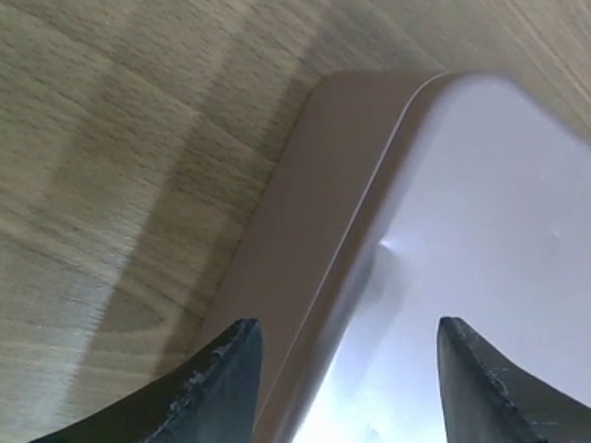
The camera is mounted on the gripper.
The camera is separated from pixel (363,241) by 156 mm.
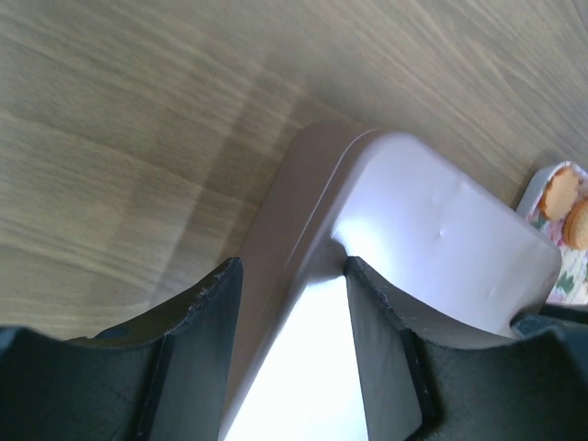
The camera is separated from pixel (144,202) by 171 mm.
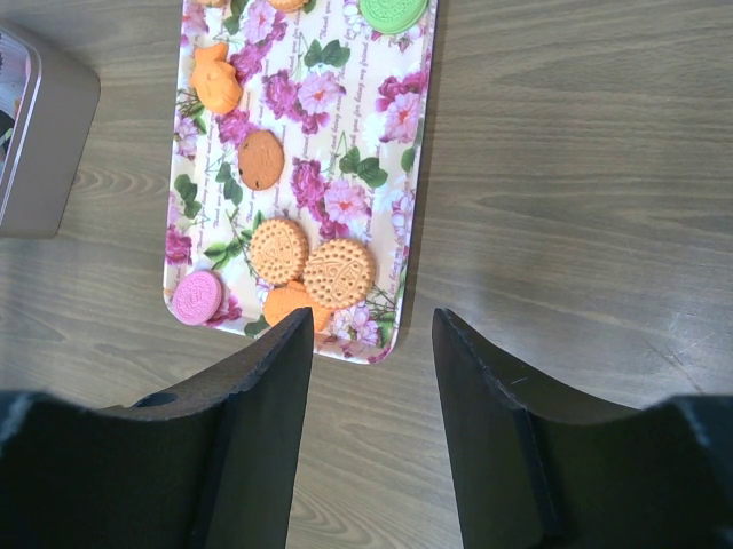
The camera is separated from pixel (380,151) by 294 mm.
